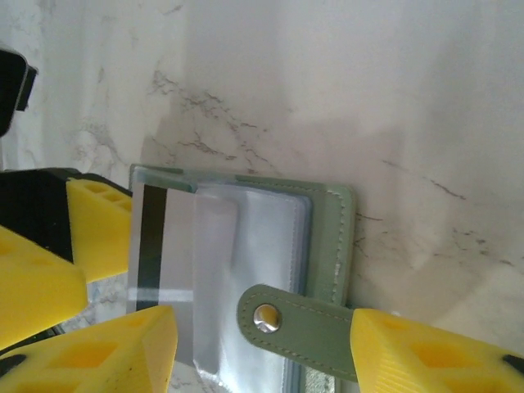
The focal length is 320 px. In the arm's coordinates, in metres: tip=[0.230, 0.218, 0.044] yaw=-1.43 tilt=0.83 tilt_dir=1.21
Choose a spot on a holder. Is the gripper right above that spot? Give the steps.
Holder: at (332, 237)
Going straight down, the gripper lands at: (303, 305)
Error right in the image ≈ 0.002 m
Error up in the image ≈ 0.022 m
Image right, in the arm's axes = (cos(yaw), sin(yaw)) = (cos(-1.43), sin(-1.43)) = (0.140, -0.990)
Image up, in the arm's axes = (-sin(yaw), cos(yaw)) = (0.990, 0.140)
Move = error right · image right + error up · image up = 0.002 · (0.140, -0.990) + 0.022 · (0.990, 0.140) = (0.022, 0.001) m
Target = tip + move = (0.230, 0.218) + (0.022, 0.001) = (0.252, 0.219) m
Distance to move = √(0.022² + 0.001²) = 0.022 m
Lined up (within 0.02 m)? 0.022 ≥ 0.02, so no
